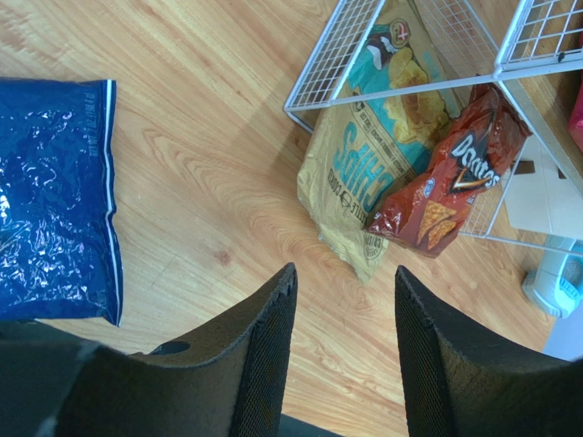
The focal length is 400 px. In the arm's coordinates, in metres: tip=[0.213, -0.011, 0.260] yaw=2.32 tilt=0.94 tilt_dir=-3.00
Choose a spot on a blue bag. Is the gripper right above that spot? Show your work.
Blue bag: at (35, 200)
Spot straight below the gripper: (168, 207)
Gap right in the picture ~ -0.093 m
Gap up in the picture ~ 0.014 m
Picture right, in the arm's axes = (cos(yaw), sin(yaw)) = (cos(2.32), sin(2.32)) = (-0.681, 0.732)
Picture up, in the arm's axes = (-sin(yaw), cos(yaw)) = (-0.732, -0.681)
Move = gap right * picture right + gap up * picture up = -0.093 * (-0.681, 0.732) + 0.014 * (-0.732, -0.681) = (0.053, -0.078) m
New position = tip + move = (0.213, -0.011) + (0.053, -0.078) = (0.266, -0.089) m
Length of the move = sqrt(0.053**2 + (-0.078)**2) = 0.094 m
Lined up (within 0.02 m)? 0.094 >= 0.02, so no
